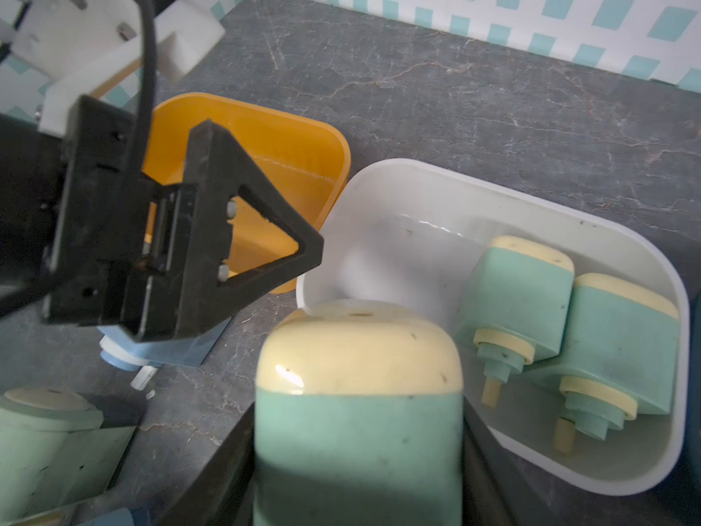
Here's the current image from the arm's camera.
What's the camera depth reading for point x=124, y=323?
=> roughly 10.3cm
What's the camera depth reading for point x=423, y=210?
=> roughly 28.5cm
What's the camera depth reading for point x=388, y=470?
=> roughly 6.9cm
